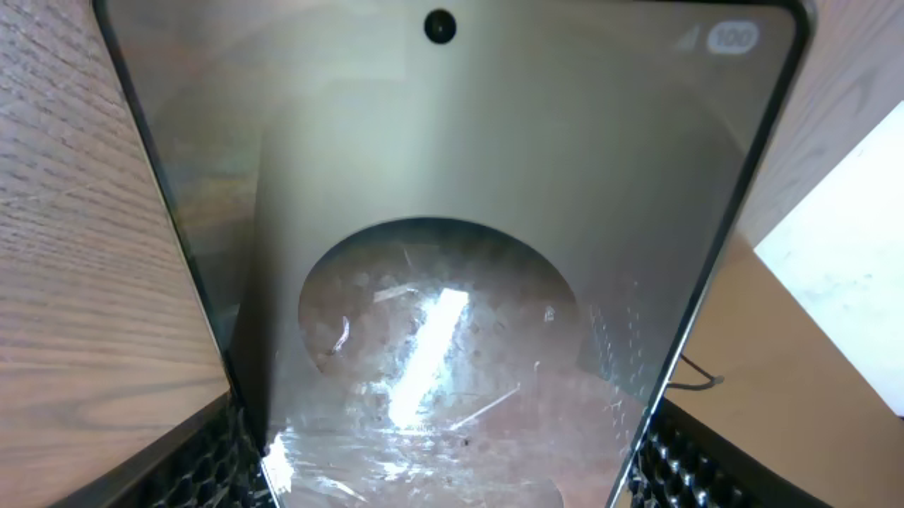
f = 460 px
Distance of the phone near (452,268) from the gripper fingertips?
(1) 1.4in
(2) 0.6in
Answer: 1
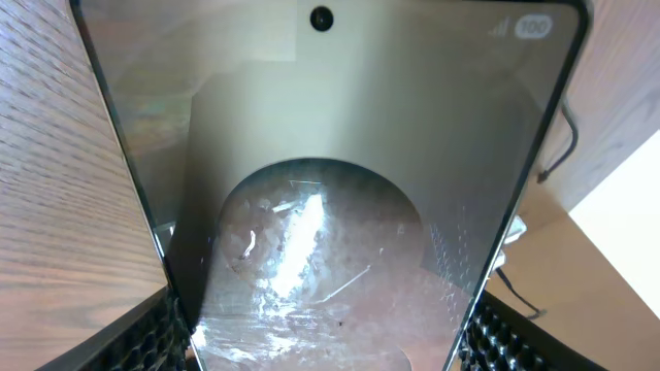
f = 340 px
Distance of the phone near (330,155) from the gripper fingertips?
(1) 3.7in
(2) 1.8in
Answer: 2
